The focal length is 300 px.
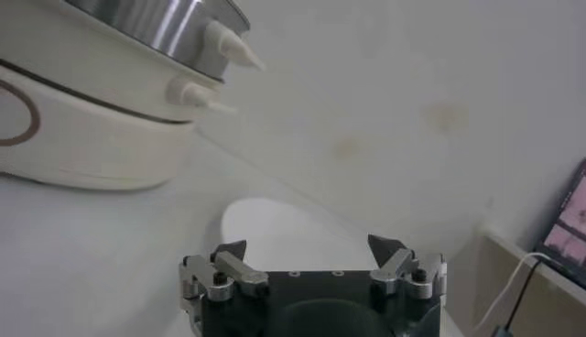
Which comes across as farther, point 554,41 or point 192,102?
point 554,41

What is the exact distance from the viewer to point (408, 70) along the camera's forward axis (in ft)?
2.129

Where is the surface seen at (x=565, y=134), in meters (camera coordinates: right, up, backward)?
(0.623, 0.092, -0.687)

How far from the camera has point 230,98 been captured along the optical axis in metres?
0.656

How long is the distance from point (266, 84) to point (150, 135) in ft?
1.315

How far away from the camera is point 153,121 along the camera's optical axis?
0.287 metres

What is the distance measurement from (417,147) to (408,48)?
0.215m

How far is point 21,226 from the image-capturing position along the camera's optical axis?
218mm

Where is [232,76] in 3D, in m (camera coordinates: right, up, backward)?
(-0.136, 0.210, -0.648)

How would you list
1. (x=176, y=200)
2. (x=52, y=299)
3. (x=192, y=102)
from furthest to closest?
1. (x=176, y=200)
2. (x=192, y=102)
3. (x=52, y=299)

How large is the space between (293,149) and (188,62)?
41.6 cm

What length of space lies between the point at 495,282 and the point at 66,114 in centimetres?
85.9

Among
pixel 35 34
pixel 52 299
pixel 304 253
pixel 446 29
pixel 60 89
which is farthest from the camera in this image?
pixel 446 29

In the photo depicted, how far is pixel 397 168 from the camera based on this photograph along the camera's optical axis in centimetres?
69.2

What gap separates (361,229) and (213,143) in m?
0.391

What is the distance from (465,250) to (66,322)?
79.3cm

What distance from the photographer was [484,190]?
70.7cm

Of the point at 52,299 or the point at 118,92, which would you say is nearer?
the point at 52,299

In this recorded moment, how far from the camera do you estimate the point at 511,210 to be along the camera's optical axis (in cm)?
71.8

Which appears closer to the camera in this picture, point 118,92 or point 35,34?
point 35,34

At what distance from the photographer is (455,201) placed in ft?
2.331

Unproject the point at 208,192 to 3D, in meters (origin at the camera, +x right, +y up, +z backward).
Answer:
(-0.125, -0.027, -0.436)

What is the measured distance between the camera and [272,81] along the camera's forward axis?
65.0 centimetres
